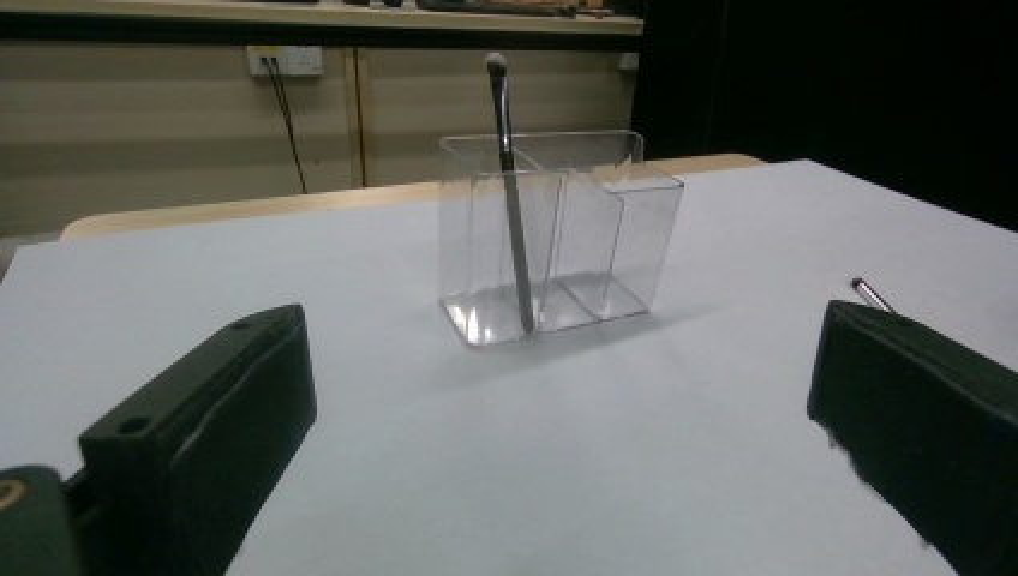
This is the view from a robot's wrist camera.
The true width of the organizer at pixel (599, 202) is 0.13 meters.
